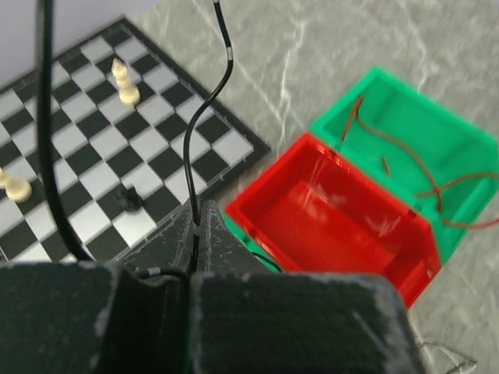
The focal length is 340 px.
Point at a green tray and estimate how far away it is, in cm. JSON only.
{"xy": [455, 150], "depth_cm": 36.8}
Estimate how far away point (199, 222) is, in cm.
11.4
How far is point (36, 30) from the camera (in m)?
0.457
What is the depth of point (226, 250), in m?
0.088
